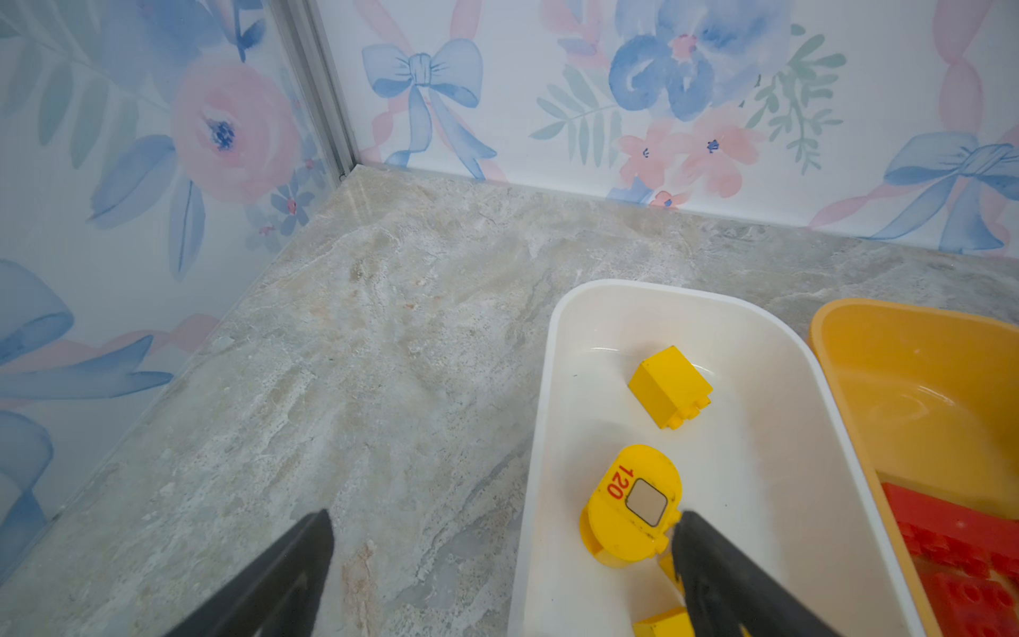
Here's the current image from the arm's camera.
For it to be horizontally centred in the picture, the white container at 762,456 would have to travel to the left.
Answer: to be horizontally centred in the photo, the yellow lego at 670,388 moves left.
